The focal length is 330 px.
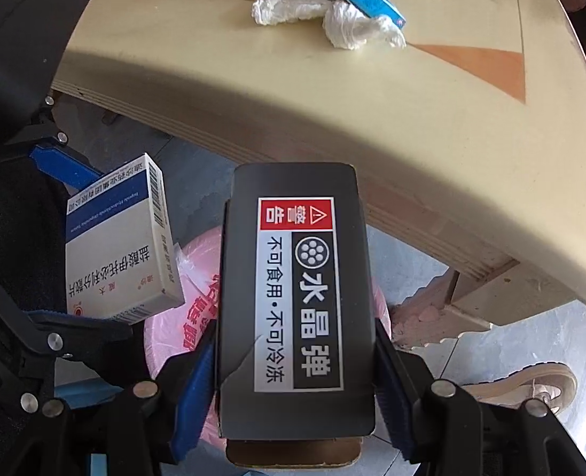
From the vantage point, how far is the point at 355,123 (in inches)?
7.02

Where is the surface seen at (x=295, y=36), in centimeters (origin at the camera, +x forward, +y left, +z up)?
(21.5, -0.2, 15.2)

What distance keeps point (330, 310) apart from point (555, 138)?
22.9 cm

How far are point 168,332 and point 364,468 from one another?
1.413 ft

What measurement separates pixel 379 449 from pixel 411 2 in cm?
66.3

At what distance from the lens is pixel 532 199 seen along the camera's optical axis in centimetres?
16.0

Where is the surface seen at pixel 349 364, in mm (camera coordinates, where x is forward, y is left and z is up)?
(94, -17, -38)

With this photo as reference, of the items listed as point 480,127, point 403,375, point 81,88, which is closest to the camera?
point 403,375

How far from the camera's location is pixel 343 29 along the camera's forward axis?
0.187m

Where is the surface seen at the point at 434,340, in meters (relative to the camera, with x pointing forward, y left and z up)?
(0.440, -0.210, -0.152)

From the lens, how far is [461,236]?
0.717ft

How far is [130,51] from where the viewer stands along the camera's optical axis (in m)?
0.216

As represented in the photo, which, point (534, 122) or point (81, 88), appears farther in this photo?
point (81, 88)

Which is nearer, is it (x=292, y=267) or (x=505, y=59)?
(x=292, y=267)

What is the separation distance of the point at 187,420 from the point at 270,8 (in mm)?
260

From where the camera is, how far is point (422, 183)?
0.173 m

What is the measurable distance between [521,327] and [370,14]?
684 millimetres

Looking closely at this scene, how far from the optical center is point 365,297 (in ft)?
0.336

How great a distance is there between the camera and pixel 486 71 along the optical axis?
20.8cm

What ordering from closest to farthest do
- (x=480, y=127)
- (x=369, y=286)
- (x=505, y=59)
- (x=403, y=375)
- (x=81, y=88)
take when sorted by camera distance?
(x=403, y=375)
(x=369, y=286)
(x=480, y=127)
(x=505, y=59)
(x=81, y=88)

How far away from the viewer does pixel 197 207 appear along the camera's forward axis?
68.8 centimetres

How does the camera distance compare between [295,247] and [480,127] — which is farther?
[480,127]

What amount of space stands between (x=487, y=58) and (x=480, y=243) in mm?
165
